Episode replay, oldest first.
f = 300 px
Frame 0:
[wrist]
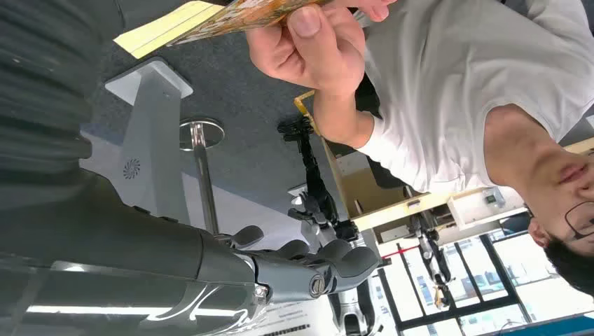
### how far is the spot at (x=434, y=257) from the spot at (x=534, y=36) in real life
3.148 meters

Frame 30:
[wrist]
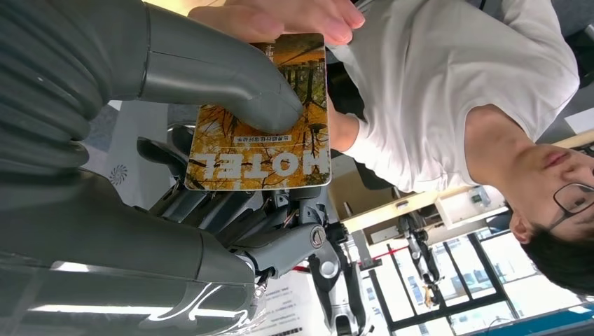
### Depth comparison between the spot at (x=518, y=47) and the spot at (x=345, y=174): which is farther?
the spot at (x=345, y=174)

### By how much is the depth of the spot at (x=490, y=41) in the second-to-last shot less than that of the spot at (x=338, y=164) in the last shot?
2.390 meters

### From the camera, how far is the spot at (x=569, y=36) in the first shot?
0.578 meters

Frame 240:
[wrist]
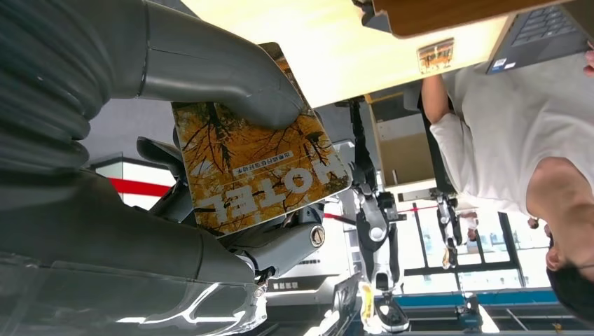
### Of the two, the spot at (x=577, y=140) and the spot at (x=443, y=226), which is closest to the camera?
the spot at (x=577, y=140)

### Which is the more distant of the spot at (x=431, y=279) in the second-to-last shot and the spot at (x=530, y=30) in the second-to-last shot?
the spot at (x=431, y=279) in the second-to-last shot

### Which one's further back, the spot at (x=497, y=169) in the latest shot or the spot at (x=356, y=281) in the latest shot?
the spot at (x=356, y=281) in the latest shot

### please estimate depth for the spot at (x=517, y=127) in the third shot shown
0.805 meters

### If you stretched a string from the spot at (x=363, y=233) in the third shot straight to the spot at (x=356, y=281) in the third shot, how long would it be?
4.001 meters

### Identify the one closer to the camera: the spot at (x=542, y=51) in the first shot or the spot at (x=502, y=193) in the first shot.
the spot at (x=542, y=51) in the first shot

